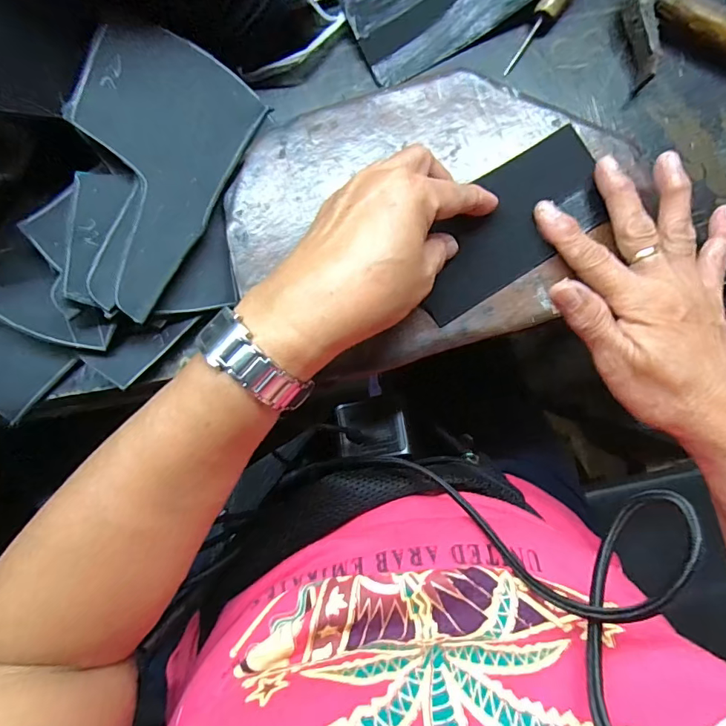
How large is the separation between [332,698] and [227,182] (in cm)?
27.3

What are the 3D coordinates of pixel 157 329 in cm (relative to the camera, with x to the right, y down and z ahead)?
(-12.6, -2.0, 27.8)

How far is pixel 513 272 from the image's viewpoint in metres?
0.287

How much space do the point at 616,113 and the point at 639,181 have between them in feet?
0.195

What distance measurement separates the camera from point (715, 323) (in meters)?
0.260

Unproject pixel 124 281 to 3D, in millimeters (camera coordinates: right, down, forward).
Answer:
(-136, -46, 259)

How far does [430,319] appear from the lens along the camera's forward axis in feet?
0.920

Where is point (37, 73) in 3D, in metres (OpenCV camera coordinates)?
(-0.174, -0.155, 0.243)

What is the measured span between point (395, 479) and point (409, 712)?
143 millimetres

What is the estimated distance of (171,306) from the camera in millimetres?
277

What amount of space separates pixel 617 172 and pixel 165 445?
0.957ft

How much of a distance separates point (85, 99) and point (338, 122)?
14.3 cm

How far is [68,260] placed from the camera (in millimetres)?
258

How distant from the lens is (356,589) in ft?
0.694

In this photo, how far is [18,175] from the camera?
0.291 meters

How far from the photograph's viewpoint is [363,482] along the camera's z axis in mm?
291

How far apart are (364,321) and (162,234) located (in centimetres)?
15.0

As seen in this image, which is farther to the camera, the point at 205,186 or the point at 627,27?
the point at 627,27

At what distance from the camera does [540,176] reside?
0.293m

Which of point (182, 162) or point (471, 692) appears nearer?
point (471, 692)

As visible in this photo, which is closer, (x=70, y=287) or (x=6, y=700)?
(x=6, y=700)

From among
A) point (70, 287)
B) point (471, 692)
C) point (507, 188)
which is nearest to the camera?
point (471, 692)

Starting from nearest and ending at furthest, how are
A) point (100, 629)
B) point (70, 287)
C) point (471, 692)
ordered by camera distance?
1. point (471, 692)
2. point (100, 629)
3. point (70, 287)
